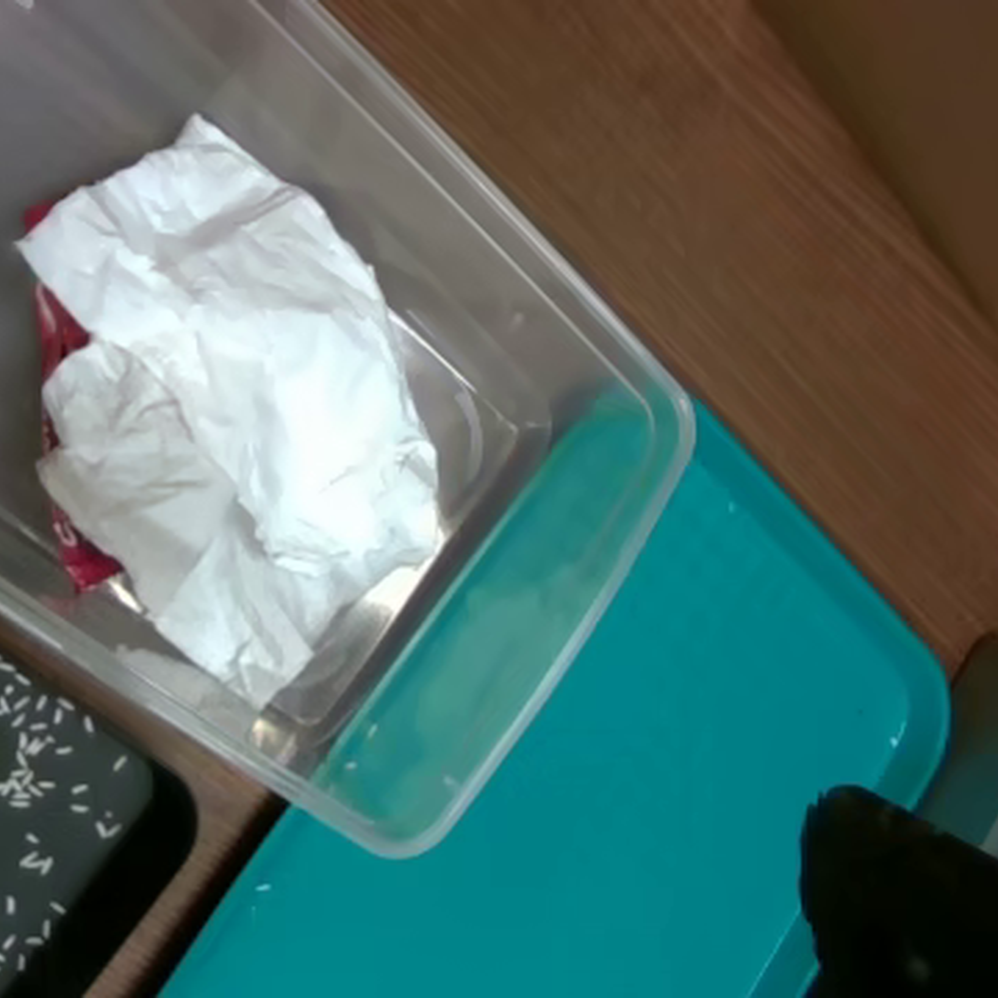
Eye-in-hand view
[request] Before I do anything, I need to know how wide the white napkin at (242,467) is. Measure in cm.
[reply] 17.7
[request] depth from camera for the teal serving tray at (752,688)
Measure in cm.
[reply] 45.9
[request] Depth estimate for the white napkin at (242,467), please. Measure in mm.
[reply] 305
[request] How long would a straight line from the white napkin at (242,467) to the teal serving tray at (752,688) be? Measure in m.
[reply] 0.302
